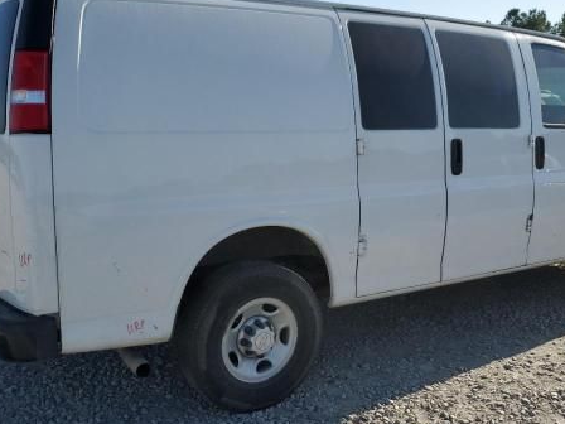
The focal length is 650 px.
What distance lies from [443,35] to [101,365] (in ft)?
10.3

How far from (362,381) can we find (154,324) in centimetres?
147

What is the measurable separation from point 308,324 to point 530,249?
209 centimetres

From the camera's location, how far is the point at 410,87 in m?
4.06

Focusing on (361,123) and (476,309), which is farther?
(476,309)

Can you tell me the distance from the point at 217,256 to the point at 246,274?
22 cm

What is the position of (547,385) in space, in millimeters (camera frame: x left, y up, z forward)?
(-1653, -1079, 3972)

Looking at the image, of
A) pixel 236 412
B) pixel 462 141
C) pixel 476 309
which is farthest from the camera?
pixel 476 309

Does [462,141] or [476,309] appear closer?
[462,141]

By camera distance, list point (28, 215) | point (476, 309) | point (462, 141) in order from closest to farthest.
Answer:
point (28, 215)
point (462, 141)
point (476, 309)

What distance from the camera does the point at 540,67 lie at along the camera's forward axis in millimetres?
4941

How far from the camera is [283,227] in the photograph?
144 inches

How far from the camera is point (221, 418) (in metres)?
3.60

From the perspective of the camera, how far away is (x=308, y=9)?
3.78 m

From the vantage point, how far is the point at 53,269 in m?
3.03

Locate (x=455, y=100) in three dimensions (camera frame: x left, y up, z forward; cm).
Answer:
(-116, 74, 428)

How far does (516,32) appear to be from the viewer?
16.2 ft

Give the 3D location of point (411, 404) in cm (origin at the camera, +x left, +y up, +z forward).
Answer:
(-75, -112, 374)

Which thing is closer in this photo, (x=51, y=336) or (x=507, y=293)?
(x=51, y=336)

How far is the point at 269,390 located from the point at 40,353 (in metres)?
1.26

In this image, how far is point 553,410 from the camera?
3652mm

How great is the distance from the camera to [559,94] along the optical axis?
502cm

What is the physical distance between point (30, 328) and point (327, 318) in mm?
2723
